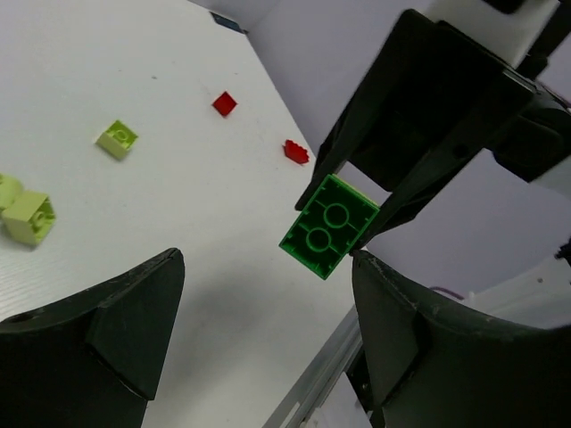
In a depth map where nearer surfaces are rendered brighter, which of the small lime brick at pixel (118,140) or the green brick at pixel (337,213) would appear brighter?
the green brick

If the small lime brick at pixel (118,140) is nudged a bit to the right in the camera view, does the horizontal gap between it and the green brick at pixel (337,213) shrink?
yes

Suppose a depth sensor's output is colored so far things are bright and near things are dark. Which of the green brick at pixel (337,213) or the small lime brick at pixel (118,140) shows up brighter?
the small lime brick

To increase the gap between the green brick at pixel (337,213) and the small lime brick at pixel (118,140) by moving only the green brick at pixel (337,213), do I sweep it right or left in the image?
right

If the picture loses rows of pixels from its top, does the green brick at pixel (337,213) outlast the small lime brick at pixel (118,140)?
yes

